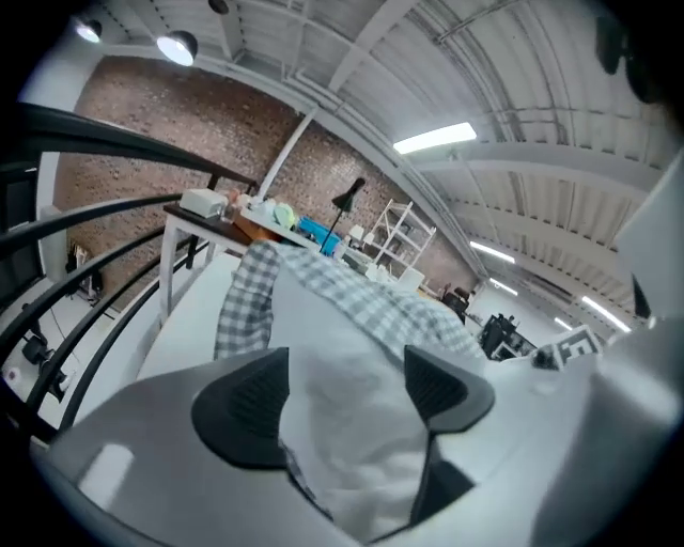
- Estimate the true distance between the point at 244,238 and the point at 281,215. Use centimeters. Leave out the unit.
= 19.1
- Find out if the point at 208,337 is farther than 40 cm from the camera
= No.
- Find the depth of the point at 459,272. Use centimeters. Leave out the unit.
= 514.0
- closer one? the point at 275,146 / the point at 244,238
= point at 244,238
- So which is further, the point at 426,387 or the point at 301,158?
= point at 301,158
- Say the depth of the point at 281,215. Use centimeters. Leave out the unit.
= 66.3
